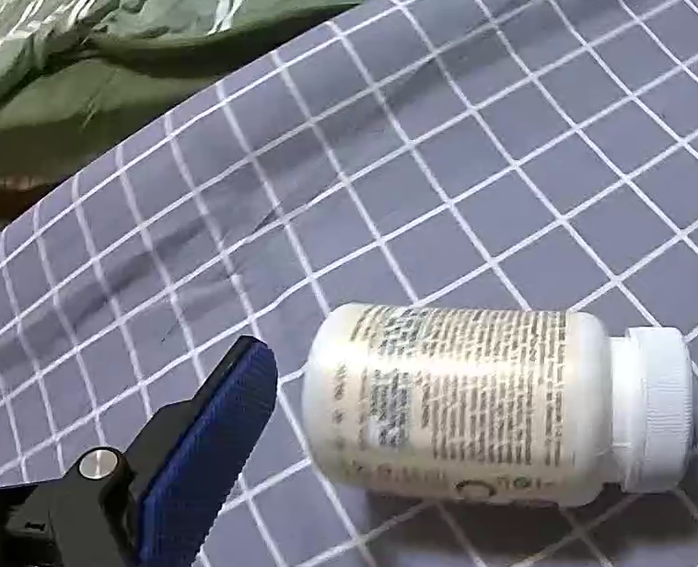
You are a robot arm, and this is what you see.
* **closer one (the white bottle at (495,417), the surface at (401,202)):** The white bottle at (495,417)
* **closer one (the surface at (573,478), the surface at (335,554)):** The surface at (573,478)
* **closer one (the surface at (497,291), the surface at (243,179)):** The surface at (497,291)
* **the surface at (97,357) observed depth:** 8 inches
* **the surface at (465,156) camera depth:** 7 inches
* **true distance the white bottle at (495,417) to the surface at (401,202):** 4 inches
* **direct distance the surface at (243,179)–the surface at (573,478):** 6 inches
